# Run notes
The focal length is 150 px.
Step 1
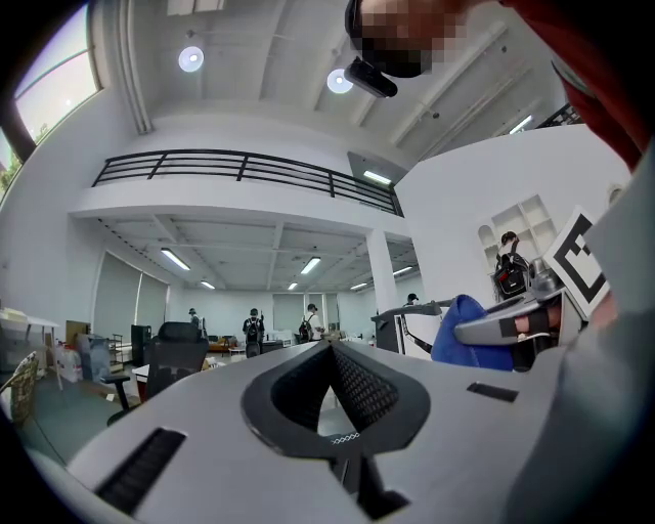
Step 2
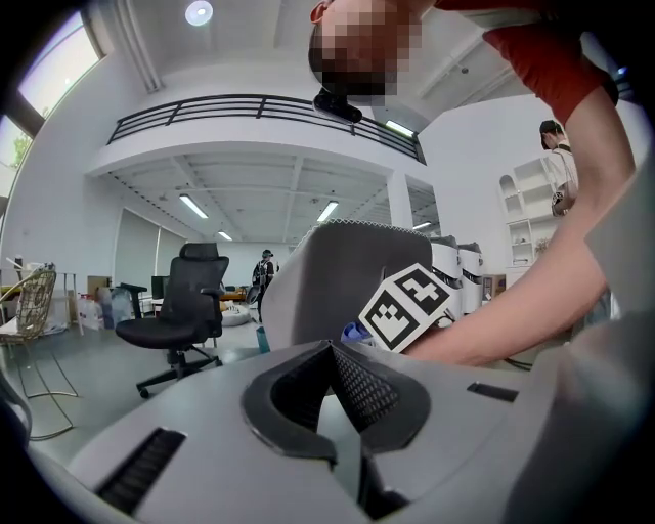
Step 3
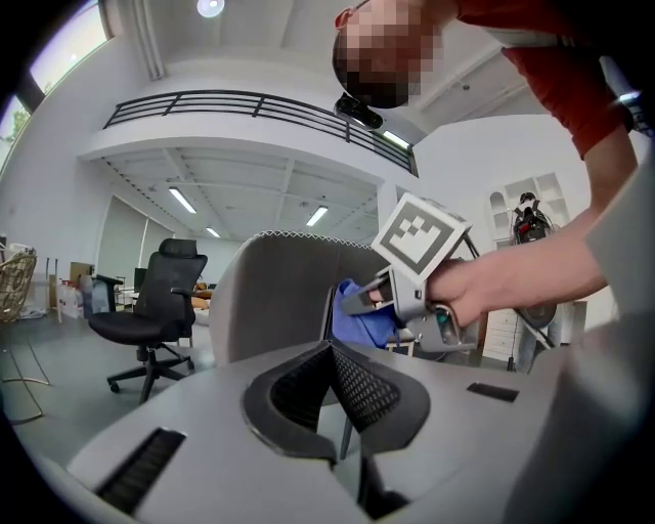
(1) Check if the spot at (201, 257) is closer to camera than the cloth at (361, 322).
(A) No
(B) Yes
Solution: A
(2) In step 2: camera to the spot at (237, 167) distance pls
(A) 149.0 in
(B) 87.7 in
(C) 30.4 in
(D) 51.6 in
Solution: B
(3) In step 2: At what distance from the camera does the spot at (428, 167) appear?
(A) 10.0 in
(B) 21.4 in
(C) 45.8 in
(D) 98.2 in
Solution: D
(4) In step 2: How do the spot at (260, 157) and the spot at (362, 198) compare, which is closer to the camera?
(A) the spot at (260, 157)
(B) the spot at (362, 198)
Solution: A
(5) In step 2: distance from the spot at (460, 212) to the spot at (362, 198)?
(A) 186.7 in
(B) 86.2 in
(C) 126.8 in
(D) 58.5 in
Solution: B
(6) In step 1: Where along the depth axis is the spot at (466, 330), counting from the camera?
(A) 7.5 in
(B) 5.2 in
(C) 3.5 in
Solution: B
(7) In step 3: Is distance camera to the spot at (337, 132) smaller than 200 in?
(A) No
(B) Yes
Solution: B
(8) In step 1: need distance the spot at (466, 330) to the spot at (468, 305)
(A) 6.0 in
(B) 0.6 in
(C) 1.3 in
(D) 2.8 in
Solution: C
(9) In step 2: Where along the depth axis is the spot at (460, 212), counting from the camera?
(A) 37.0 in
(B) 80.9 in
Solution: B
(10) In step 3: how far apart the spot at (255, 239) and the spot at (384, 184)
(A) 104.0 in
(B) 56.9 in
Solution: A
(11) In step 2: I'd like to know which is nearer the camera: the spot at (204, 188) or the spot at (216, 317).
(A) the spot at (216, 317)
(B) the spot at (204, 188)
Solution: A
